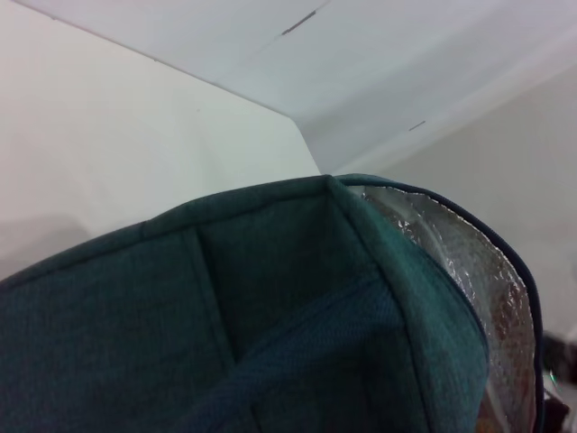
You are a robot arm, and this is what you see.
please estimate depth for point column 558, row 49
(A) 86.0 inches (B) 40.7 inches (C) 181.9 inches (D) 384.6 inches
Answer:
(B)
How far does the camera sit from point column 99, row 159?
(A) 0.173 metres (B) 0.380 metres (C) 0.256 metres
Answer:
(B)
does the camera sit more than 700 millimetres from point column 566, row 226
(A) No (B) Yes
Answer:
(B)
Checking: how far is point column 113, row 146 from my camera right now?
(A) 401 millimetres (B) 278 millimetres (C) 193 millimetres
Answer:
(A)
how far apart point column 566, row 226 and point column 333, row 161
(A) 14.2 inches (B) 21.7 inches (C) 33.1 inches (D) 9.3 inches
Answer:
(B)
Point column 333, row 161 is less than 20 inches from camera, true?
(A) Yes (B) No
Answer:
(B)
